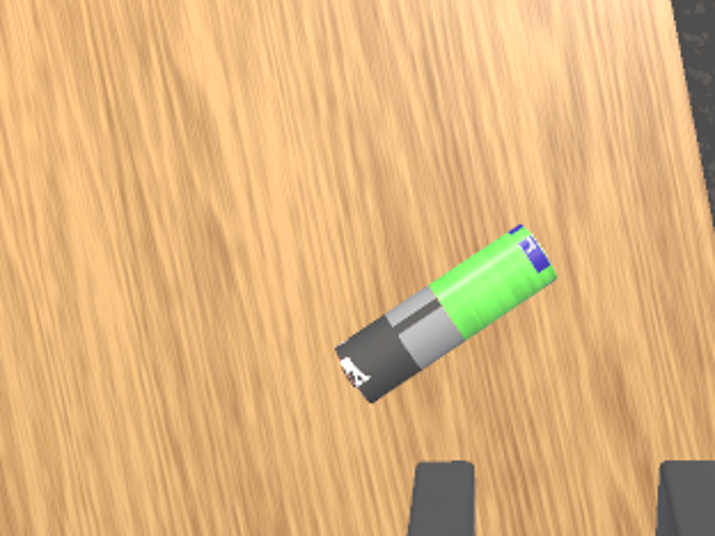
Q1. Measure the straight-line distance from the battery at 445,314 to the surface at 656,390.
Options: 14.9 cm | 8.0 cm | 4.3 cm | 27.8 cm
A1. 8.0 cm

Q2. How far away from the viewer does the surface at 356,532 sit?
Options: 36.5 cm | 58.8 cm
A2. 36.5 cm

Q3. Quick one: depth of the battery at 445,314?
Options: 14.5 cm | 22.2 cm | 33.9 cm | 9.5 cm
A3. 33.9 cm

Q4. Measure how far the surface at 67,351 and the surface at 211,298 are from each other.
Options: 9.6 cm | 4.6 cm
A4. 4.6 cm

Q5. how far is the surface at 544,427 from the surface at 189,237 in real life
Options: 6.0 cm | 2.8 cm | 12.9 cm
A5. 12.9 cm

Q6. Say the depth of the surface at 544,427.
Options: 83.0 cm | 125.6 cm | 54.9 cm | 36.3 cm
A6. 36.3 cm

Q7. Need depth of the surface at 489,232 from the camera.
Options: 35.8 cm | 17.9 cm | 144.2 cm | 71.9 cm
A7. 35.8 cm

